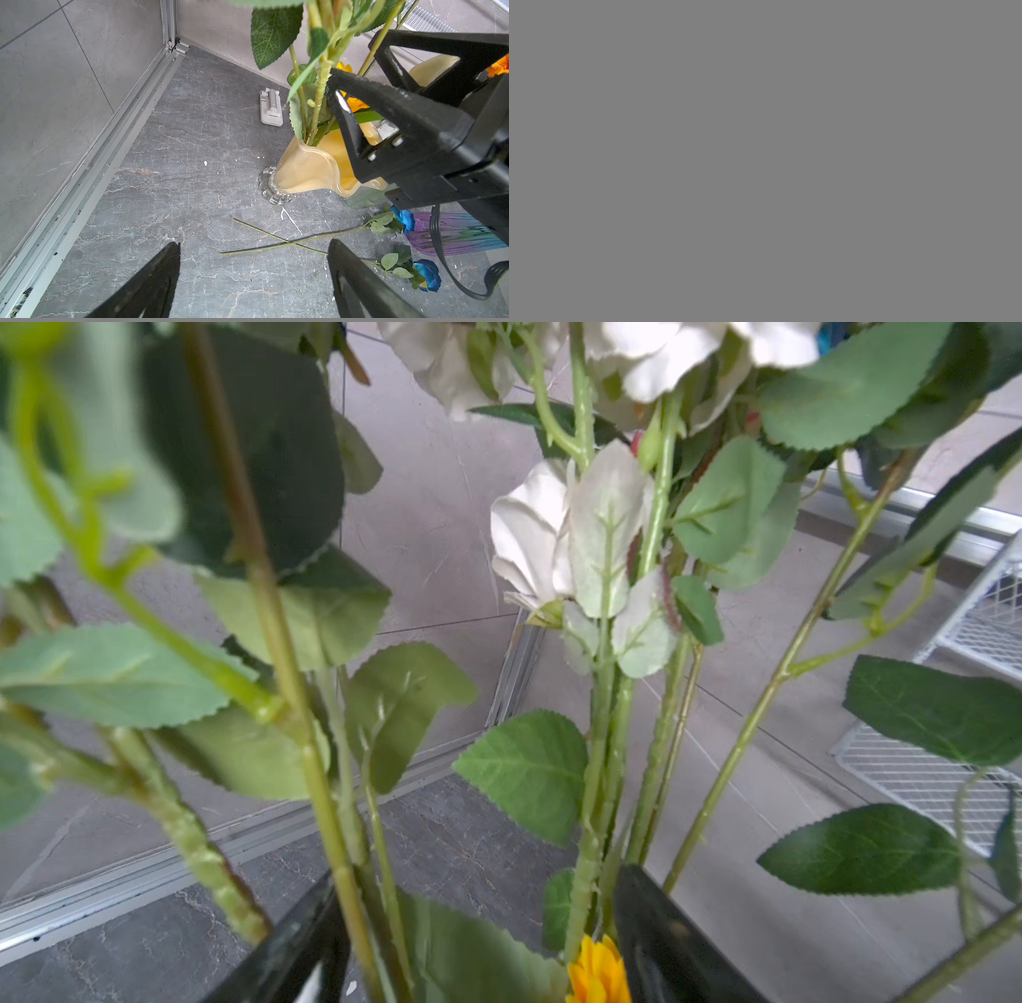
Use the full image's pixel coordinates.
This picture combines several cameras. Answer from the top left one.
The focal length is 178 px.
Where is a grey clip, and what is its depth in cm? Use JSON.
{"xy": [270, 107], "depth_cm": 50.0}
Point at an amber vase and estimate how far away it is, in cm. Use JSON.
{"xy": [308, 167], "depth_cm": 24.7}
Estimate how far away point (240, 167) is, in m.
0.420
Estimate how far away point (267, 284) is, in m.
0.339
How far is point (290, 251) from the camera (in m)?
0.380
